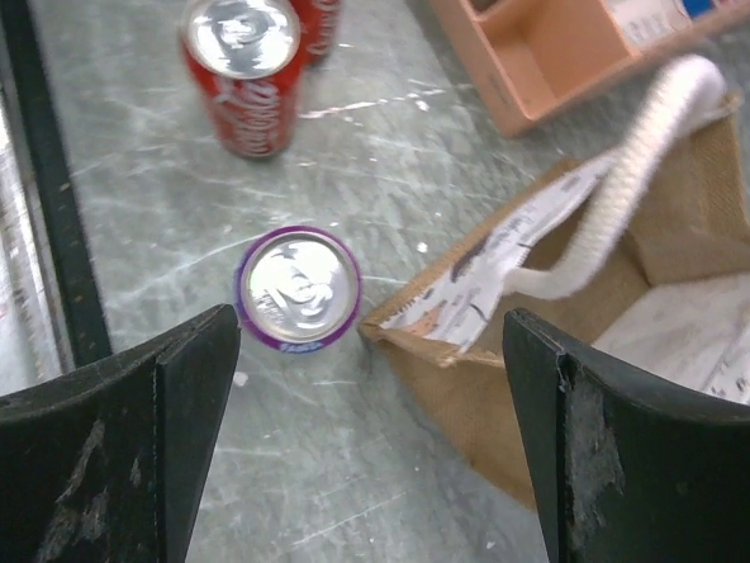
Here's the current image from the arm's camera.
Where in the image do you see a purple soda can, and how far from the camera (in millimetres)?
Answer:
(298, 291), 247 millimetres
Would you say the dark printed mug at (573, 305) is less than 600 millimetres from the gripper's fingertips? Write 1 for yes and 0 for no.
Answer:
No dark printed mug in view, so I can't say.
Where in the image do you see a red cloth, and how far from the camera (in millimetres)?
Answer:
There isn't a red cloth in this view.
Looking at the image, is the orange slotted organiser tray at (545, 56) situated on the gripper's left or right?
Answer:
For the orange slotted organiser tray at (545, 56), it's right.
